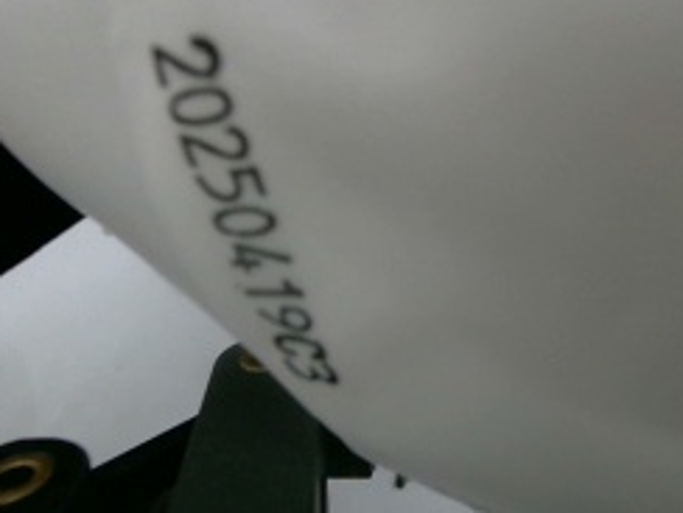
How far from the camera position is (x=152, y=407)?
250mm

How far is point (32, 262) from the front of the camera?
390 mm

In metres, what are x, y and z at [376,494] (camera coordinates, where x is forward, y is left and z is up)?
(0.178, -0.011, -0.068)

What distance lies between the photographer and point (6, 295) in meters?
0.374

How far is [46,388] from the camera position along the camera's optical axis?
293mm

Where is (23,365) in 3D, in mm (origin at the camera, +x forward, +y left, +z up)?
(315, 147, -51)

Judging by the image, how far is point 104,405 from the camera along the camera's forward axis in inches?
10.43

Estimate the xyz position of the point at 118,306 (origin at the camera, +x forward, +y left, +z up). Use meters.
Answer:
(0.311, 0.104, -0.023)

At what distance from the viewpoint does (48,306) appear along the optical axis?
1.119ft

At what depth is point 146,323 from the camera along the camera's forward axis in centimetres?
29.1

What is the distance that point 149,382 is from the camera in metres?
0.262

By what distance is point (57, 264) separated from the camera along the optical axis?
1.216ft
